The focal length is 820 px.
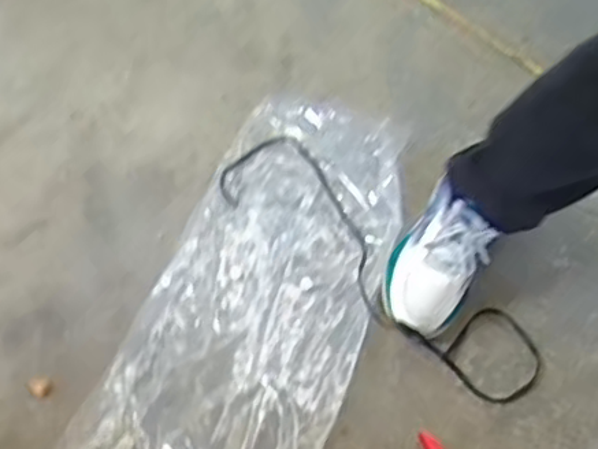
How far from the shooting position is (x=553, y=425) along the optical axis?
0.956 meters

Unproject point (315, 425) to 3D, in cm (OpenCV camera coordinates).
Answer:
(1.9, 23.4, 95.9)

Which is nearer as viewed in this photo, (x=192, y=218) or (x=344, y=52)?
(x=192, y=218)

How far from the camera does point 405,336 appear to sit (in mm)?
1001

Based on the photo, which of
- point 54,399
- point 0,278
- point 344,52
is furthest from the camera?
point 344,52

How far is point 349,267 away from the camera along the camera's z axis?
108.7 cm

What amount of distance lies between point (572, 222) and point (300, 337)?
405 millimetres

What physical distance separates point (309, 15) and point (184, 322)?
2.104 ft

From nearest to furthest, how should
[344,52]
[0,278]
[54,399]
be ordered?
[54,399] < [0,278] < [344,52]

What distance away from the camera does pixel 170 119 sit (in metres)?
1.266

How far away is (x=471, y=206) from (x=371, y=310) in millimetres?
183

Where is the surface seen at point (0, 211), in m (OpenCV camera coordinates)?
(-0.425, -0.019, 1.173)

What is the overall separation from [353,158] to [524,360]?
37.1 centimetres

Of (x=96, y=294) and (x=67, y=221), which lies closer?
(x=96, y=294)

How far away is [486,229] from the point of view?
39.36 inches

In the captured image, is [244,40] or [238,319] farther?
[244,40]

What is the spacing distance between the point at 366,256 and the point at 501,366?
0.731 ft

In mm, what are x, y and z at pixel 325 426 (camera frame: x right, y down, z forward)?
(30, 236, 960)

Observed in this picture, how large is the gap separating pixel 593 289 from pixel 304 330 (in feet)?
1.281

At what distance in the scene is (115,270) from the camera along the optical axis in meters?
1.163

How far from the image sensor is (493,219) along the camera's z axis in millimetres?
1032

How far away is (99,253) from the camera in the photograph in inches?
46.21

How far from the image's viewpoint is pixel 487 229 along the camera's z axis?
99.9 cm
